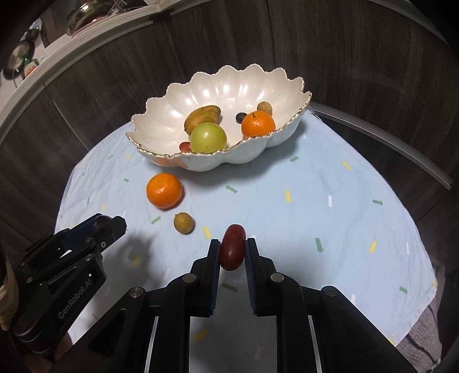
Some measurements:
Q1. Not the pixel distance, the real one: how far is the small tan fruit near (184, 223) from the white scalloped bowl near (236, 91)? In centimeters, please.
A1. The distance from the small tan fruit near (184, 223) to the white scalloped bowl near (236, 91) is 28.5 cm.

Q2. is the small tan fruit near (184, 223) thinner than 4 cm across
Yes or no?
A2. yes

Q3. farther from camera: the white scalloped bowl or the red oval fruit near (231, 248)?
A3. Looking at the white scalloped bowl and the red oval fruit near (231, 248), the one further back is the white scalloped bowl.

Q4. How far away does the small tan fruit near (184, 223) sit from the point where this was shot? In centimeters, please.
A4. Relative to the camera, the small tan fruit near (184, 223) sits at a depth of 17.8 cm.

